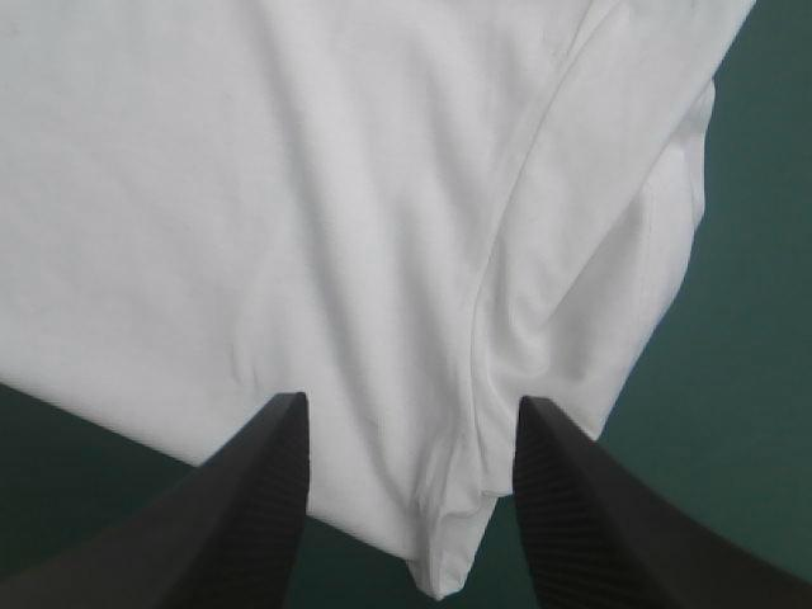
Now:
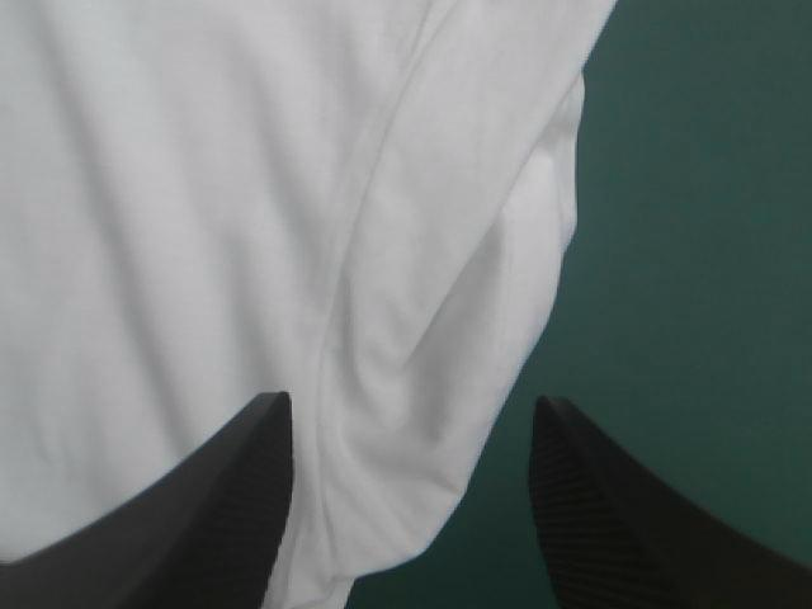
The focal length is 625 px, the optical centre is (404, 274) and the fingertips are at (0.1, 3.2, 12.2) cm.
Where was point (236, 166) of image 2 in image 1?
[410, 147]
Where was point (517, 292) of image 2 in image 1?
[654, 258]
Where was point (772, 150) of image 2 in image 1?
out of view
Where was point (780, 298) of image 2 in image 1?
out of view
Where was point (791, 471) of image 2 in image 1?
out of view
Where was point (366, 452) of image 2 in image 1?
[511, 390]
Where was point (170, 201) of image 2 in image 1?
[355, 174]
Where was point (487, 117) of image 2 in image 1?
[632, 108]
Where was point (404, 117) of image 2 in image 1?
[558, 107]
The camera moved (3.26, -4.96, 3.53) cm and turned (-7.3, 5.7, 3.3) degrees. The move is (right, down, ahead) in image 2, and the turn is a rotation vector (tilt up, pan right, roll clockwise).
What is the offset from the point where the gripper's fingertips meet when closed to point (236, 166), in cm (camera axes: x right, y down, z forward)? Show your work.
In image 1: (410, 147)
Lens distortion: small
Corrected for the turn = (410, 147) rotated by (7.3, -5.7, -3.3) degrees = (337, 62)
Disparity in y = 62 - 166 = -104 px
Pixels from centre = 62 - 274 = -212 px
Depth = (focal length · move down - pixels from centre · move ahead) / disparity = (625 · (-4.96) - (-212) · 3.53) / (-104) = (-3100 - (-748.36)) / (-104) = -2351.64 / (-104) = 22.6 cm
Right of the camera = (x - centre x) · depth / focal length = (236 - 404) · 22.6 / 625 = -6.1 cm
Down from the camera = (y - centre y) · depth / focal length = (166 - 274) · 22.6 / 625 = -3.9 cm
From the fingertips = (right, down, depth) - fingertips = (-6.1, -3.9, 22.6) - (0.1, 3.2, 12.2) = (-6.2, -7.1, 10.4) cm
Would closing now pinch that exact spot? no
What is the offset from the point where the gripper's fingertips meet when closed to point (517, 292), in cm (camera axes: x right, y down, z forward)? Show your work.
In image 1: (654, 258)
Lens distortion: small
Corrected for the turn = (654, 258) rotated by (7.3, -5.7, -3.3) degrees = (583, 167)
Disparity in y = 167 - 292 = -125 px
Pixels from centre = 167 - 274 = -107 px
Depth = (focal length · move down - pixels from centre · move ahead) / disparity = (625 · (-4.96) - (-107) · 3.53) / (-125) = (-3100 - (-377.71)) / (-125) = -2722.29 / (-125) = 21.8 cm
Right of the camera = (x - centre x) · depth / focal length = (517 - 404) · 21.8 / 625 = 3.9 cm
Down from the camera = (y - centre y) · depth / focal length = (292 - 274) · 21.8 / 625 = 0.6 cm
From the fingertips = (right, down, depth) - fingertips = (3.9, 0.6, 21.8) - (0.1, 3.2, 12.2) = (3.8, -2.6, 9.6) cm
Would closing now pinch that exact spot? no
